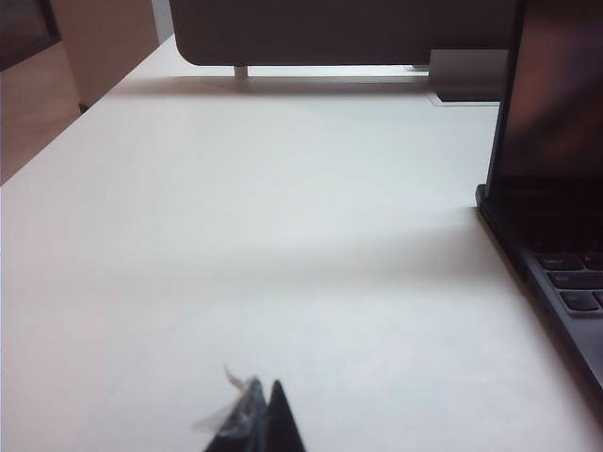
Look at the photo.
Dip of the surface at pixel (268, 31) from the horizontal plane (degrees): 87°
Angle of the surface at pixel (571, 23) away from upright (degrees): 11°
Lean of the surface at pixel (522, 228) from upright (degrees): 87°
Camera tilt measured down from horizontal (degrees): 35°
